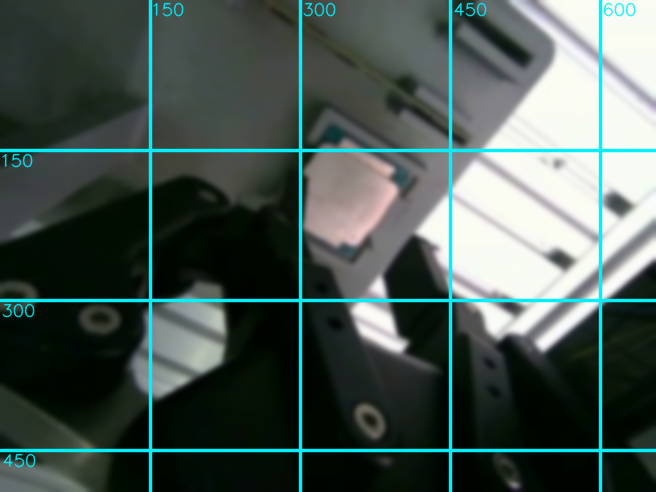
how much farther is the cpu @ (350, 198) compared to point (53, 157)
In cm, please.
Approximately 6 centimetres.
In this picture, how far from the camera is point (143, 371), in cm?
Approximately 28 centimetres.
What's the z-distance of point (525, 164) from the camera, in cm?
Approximately 20 centimetres.
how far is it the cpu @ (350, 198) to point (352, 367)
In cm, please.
Approximately 13 centimetres.
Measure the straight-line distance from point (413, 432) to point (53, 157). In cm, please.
Approximately 13 centimetres.
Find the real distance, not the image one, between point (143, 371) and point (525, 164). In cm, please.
Approximately 27 centimetres.
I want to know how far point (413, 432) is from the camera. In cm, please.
Approximately 7 centimetres.
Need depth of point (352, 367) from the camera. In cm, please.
Approximately 7 centimetres.
